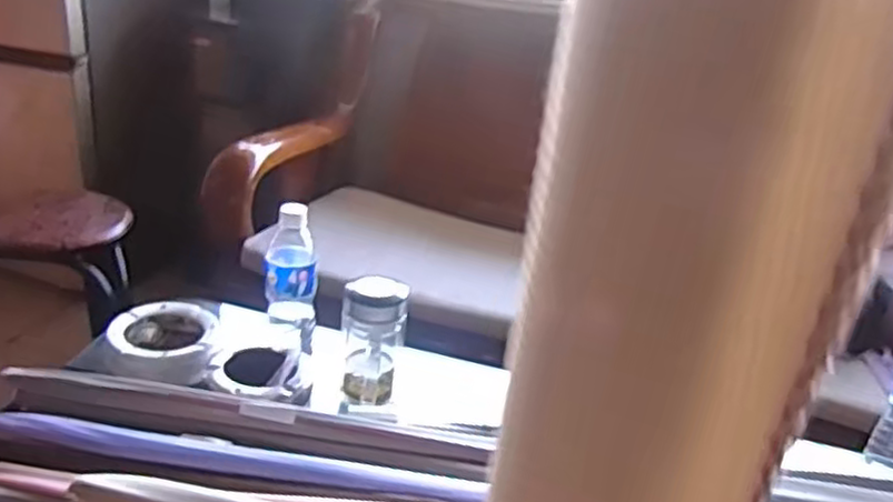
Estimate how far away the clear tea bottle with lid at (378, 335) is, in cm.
93.3
